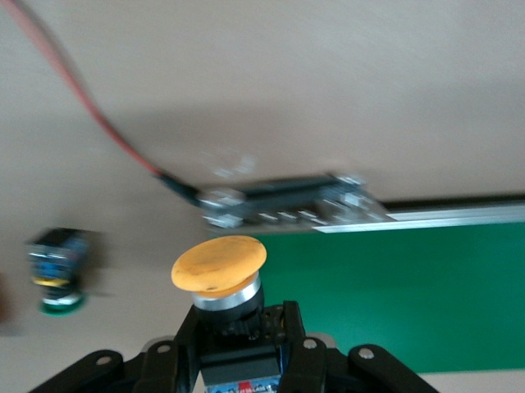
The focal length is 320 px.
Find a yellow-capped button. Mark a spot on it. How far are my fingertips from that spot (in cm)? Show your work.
Where the fingertips would meet: at (245, 320), depth ≈ 16.4 cm
Yellow-capped button: at (219, 264), depth ≈ 13.1 cm
Ahead = object depth - fingertip depth = 13.1 - 16.4 = -3.3 cm
Right of the fingertips ≈ -0.8 cm
Down from the fingertips ≈ -3.6 cm
Straight-line distance = √(ahead² + right² + down²) = √((-3.3)² + (-0.8)² + (-3.6)²) = 4.9 cm
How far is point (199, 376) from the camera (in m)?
0.227
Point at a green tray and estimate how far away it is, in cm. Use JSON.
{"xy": [435, 295], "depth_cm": 24.9}
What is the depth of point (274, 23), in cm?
24.0
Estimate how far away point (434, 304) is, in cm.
25.2
